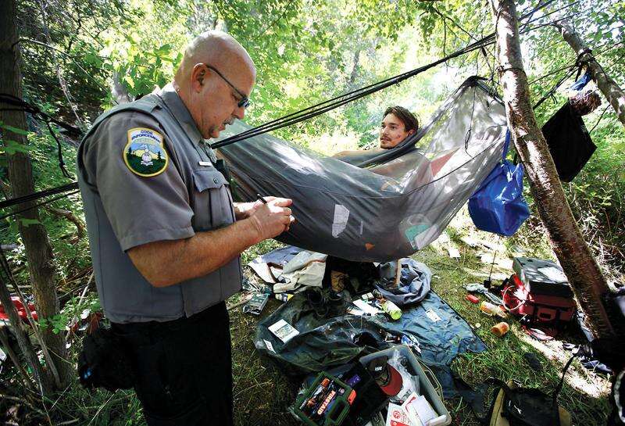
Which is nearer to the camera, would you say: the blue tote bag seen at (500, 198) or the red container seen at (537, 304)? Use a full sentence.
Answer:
The nearer to the camera, of the blue tote bag seen at (500, 198) and the red container seen at (537, 304), is the blue tote bag.
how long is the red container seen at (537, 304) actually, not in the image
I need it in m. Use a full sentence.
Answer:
Based on the photo, the length of the red container seen at (537, 304) is estimated at 0.507 meters.
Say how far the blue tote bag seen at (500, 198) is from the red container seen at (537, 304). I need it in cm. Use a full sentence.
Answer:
The distance separating the blue tote bag seen at (500, 198) and the red container seen at (537, 304) is roughly 111.3 centimeters.
